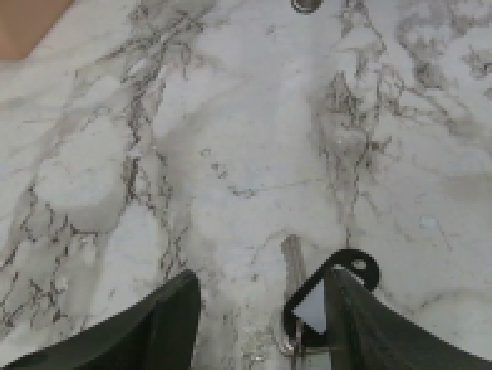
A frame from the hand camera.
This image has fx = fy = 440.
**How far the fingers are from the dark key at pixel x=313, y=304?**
Close to 1.2 inches.

